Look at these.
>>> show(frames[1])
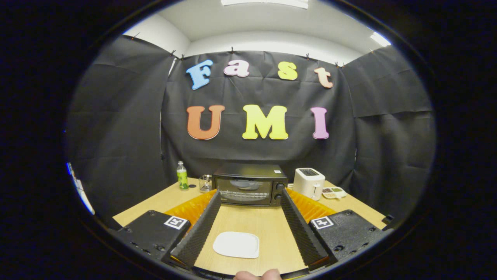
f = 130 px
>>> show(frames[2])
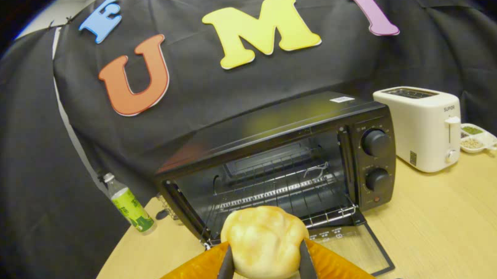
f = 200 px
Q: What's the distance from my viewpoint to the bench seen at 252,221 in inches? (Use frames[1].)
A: 17.1 inches, roughly.
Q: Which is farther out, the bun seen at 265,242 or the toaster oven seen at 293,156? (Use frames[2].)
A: the toaster oven
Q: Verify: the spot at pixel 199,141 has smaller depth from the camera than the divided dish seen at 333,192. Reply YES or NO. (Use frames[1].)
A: NO
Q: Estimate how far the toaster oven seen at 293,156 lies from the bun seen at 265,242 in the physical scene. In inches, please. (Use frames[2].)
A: roughly 13.9 inches
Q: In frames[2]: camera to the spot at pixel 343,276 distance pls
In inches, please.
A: 2.7 inches from the camera.
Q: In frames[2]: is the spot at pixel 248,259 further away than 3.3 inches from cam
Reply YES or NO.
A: YES
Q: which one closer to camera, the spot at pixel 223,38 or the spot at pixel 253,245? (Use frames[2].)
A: That's the spot at pixel 253,245.
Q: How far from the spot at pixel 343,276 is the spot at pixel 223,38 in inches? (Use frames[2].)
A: The distance is about 29.7 inches.
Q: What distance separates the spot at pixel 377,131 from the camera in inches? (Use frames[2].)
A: It's about 8.3 inches away.
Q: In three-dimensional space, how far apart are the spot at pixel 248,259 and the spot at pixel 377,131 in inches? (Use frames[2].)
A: Around 8.5 inches, point to point.
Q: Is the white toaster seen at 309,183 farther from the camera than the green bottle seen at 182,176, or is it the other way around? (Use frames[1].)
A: The green bottle is further.
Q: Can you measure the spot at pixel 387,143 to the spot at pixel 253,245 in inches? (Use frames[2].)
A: Estimated: 8.2 inches.
